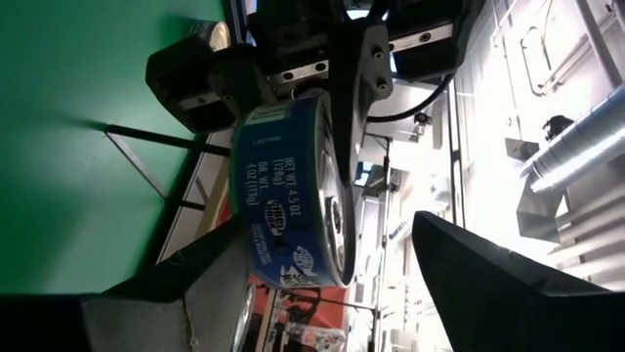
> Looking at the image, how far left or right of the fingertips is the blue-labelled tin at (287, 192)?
left: 1.8 cm
